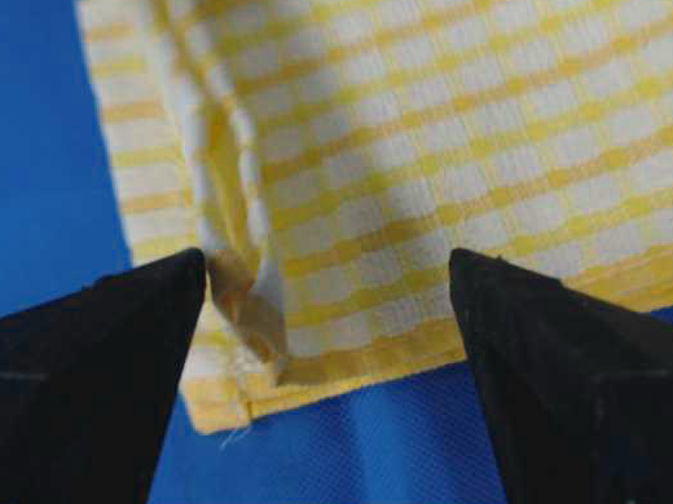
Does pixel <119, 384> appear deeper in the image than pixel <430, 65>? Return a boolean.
false
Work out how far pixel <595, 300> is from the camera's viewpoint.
0.116 meters
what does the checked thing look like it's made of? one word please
fabric
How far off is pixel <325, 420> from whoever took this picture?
0.204 meters
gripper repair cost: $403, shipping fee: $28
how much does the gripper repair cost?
the gripper repair costs $403.
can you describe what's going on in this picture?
a yellow and white checked cloth is lying on a blue surface, with a fold running down its left side. two dark gripper fingers reach in from the lower left and lower right, and they're open over the cloth's near edge.
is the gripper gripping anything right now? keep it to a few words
no, nothing between its fingers
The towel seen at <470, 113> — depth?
0.214 meters
